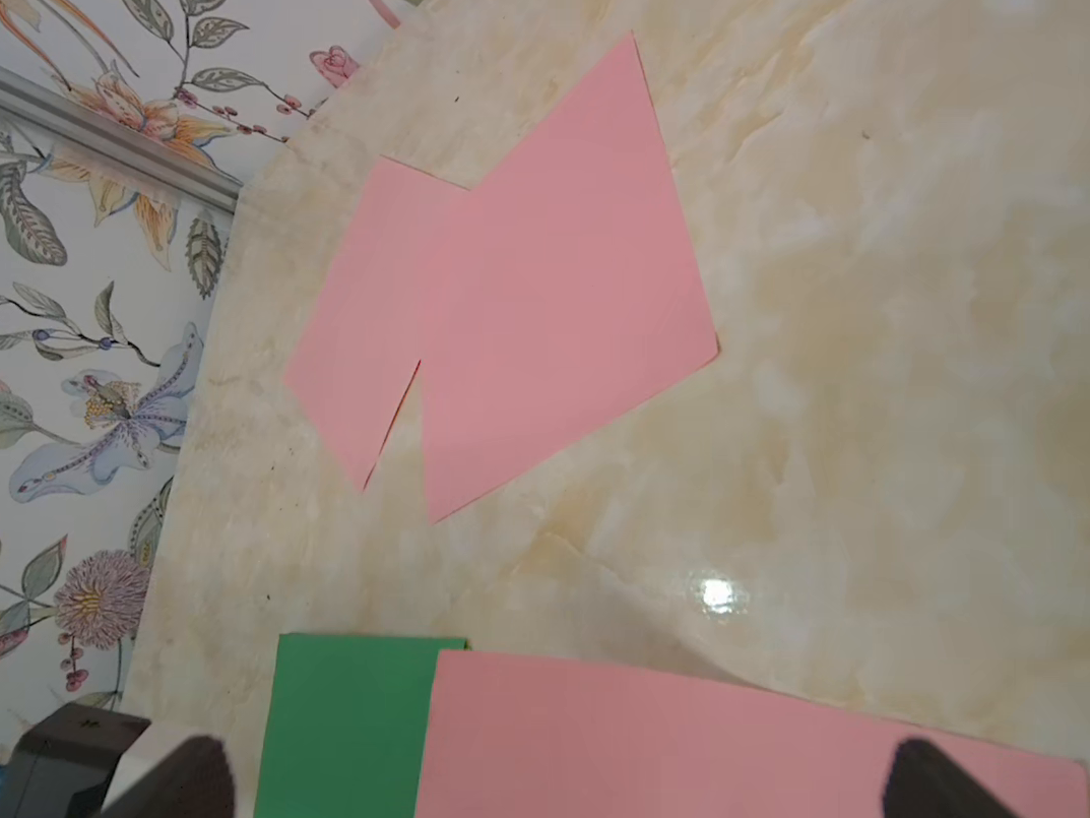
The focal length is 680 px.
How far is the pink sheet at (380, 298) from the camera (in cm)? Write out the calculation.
True size ≈ 18.8 cm
Edges: (322, 437), (432, 177)
Size in pixels = √((432 - 322)² + (437 - 177)²) = 282 px
Depth = focal length · true size / size in pixels = 680 · 18.8 / 282 = 45.3 cm
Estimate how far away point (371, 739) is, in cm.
35.1
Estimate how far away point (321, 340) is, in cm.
53.5
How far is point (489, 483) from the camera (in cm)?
34.1
